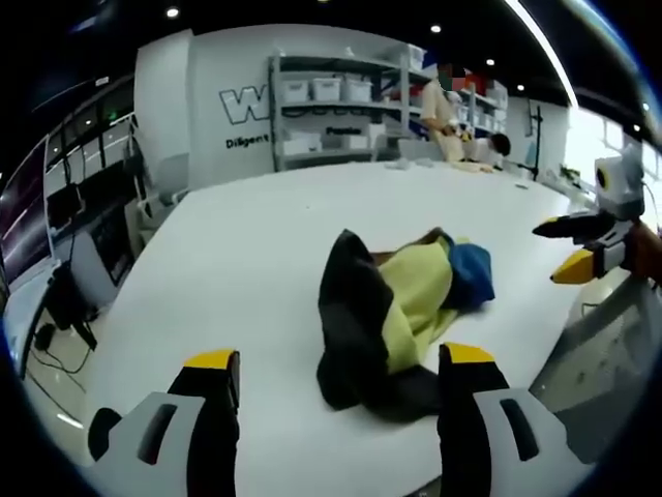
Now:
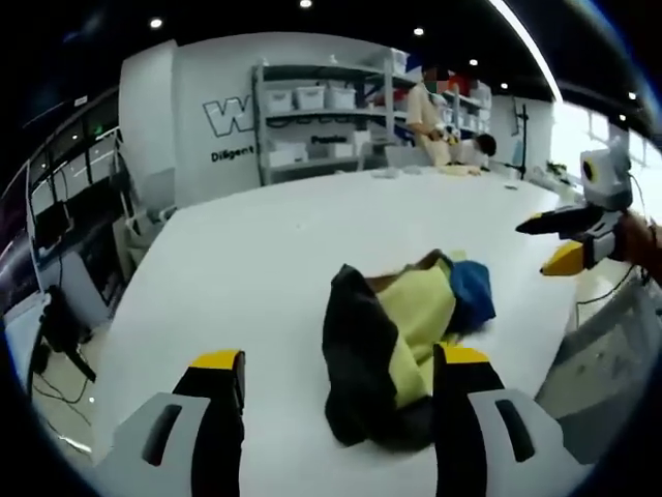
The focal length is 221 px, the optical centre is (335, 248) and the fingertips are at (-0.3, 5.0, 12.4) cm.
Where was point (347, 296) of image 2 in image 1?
[346, 260]
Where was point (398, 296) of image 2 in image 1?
[398, 267]
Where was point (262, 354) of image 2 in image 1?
[260, 328]
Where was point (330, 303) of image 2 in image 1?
[328, 266]
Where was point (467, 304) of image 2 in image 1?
[465, 282]
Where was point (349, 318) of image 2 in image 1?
[346, 281]
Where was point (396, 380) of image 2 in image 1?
[389, 343]
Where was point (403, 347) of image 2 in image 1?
[399, 312]
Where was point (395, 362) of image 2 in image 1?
[389, 325]
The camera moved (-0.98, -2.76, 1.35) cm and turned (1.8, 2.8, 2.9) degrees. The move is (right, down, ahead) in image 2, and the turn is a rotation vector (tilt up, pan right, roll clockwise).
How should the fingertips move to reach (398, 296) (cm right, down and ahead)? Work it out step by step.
Match in image 1: (398, 267)
Lens distortion: too large to triangulate
Depth by eye ≈ 24.6 cm
Right of the camera ≈ 7.4 cm
Down from the camera ≈ 5.7 cm
From the fingertips = (right, down, depth) - fingertips = (7.4, 5.7, 24.6) - (-0.3, 5.0, 12.4) = (7.7, 0.7, 12.2) cm
Is that point where the fingertips would close? no
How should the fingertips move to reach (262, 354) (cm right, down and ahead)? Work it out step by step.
Match in image 1: (260, 328)
Lens distortion: too large to triangulate
Depth by eye ≈ 24.0 cm
Right of the camera ≈ -9.1 cm
Down from the camera ≈ 13.2 cm
From the fingertips = (right, down, depth) - fingertips = (-9.1, 13.2, 24.0) - (-0.3, 5.0, 12.4) = (-8.8, 8.2, 11.6) cm
Is that point where the fingertips would close? no
